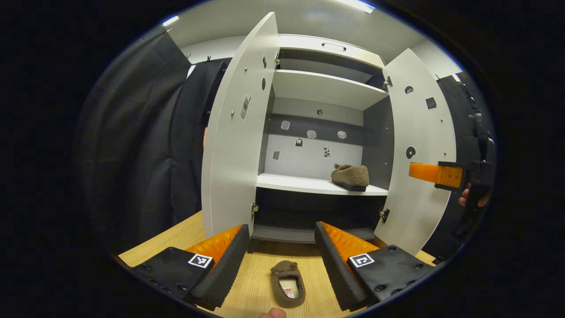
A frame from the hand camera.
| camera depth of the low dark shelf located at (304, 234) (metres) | 0.42 |
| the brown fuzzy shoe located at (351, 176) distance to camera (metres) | 0.39 |
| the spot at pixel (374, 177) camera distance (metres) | 0.51 |
